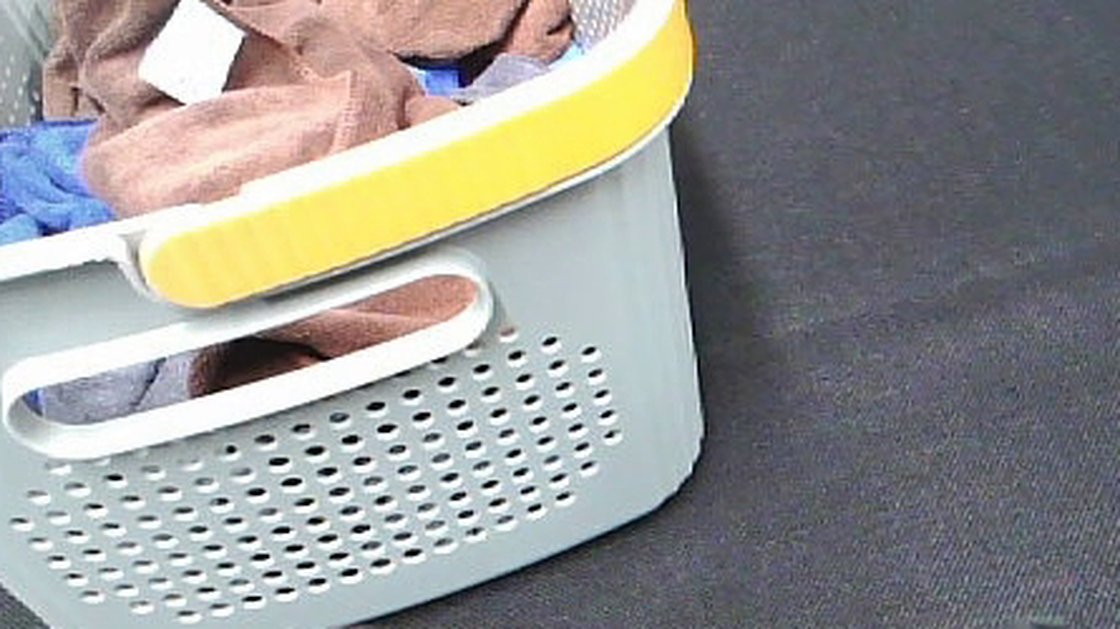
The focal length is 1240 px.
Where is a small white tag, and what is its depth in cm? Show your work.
Pixel: (184, 64)
Endpoints: (169, 93), (221, 16)
Span in the image = √((221 − 169)² + (93 − 16)²) = 93 px
True span ≈ 3.3 cm
Depth = focal length × true span / span in the image = 1240 × 3.3 / 93 = 44.0 cm
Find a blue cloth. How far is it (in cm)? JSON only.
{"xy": [41, 197], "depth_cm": 47.5}
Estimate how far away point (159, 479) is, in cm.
33.8
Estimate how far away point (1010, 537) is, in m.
0.418
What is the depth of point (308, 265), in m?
0.287
